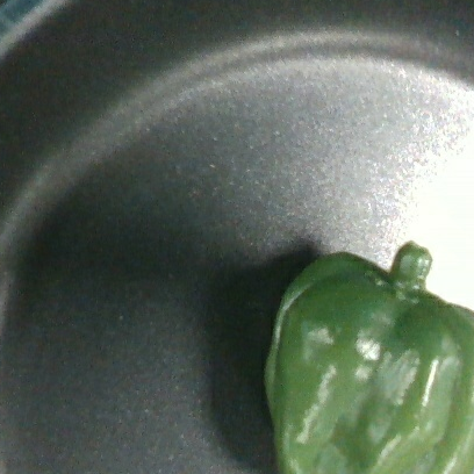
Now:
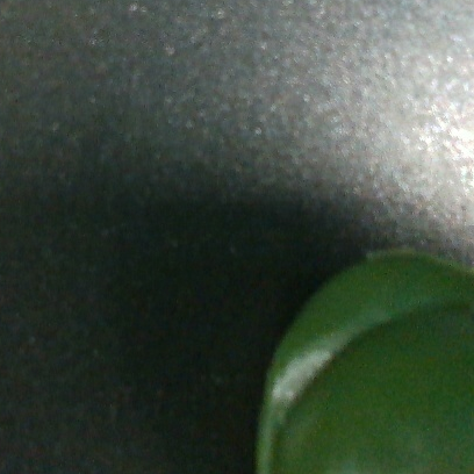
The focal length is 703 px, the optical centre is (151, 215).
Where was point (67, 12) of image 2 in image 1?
[207, 124]
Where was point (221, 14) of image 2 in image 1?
[279, 134]
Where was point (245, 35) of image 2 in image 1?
[289, 145]
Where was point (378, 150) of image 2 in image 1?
[345, 206]
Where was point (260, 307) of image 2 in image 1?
[281, 273]
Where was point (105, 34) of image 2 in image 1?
[223, 136]
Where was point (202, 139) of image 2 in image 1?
[263, 191]
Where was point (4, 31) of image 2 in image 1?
[176, 130]
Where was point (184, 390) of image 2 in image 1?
[240, 308]
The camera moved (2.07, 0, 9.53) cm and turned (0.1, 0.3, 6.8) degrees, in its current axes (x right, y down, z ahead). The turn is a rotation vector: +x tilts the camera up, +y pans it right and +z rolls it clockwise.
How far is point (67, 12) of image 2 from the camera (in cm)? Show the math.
Match in image 1: (207, 124)
Lens distortion: small
Without the rotation = (207, 124) rotated by (-0.1, -0.3, -6.8) degrees = (192, 120)
Disparity in x = 192 - 67 = 125 px
Pixels from centre = 192 - 151 = 41 px
Depth = (focal length * move right - pixels from centre * move ahead) / disparity = (703 * 2.07 - 41 * 9.53) / 125 = (1455.21 - 390.73) / 125 = 1064.48 / 125 = 8.5 cm
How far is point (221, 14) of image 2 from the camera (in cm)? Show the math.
Match in image 1: (279, 134)
Lens distortion: small
Without the rotation = (279, 134) rotated by (-0.1, -0.3, -6.8) degrees = (265, 121)
Disparity in y = 121 - 14 = 107 px
Pixels from centre = 121 - 215 = -94 px
Depth = (focal length * move down - pixels from centre * move ahead) / disparity = (703 * 0 - (-94) * 9.53) / 107 = (0 - (-895.82)) / 107 = 895.82 / 107 = 8.4 cm
